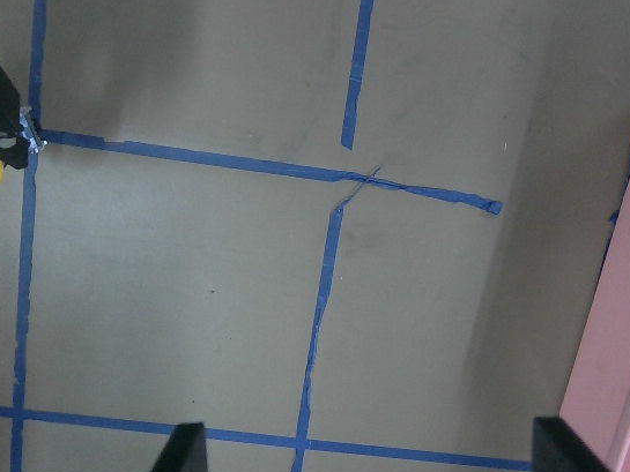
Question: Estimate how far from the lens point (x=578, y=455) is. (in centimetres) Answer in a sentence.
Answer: The camera sees point (x=578, y=455) at a depth of 12.1cm.

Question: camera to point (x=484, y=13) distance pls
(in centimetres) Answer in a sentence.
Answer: Point (x=484, y=13) is at a depth of 41.3cm.

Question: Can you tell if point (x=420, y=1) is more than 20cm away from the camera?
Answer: yes

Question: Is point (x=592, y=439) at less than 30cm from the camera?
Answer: no

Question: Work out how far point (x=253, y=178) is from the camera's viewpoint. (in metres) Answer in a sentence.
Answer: Along the camera's viewing axis, point (x=253, y=178) is 0.430m out.

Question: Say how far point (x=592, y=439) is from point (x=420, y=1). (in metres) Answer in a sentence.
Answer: Going straight from point (x=592, y=439) to point (x=420, y=1) covers 0.365m.

